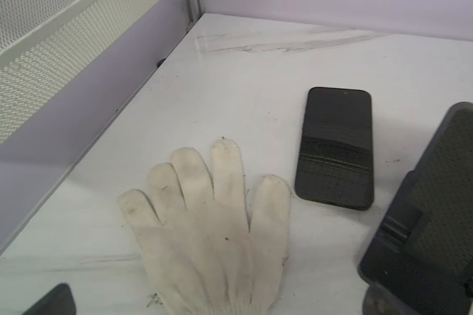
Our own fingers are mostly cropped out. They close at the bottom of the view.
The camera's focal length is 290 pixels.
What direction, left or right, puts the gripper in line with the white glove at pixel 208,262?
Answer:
left
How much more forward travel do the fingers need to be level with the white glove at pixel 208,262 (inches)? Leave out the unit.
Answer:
4.4
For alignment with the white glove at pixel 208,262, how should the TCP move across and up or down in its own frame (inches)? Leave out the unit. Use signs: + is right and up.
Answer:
-0.5, -4.3
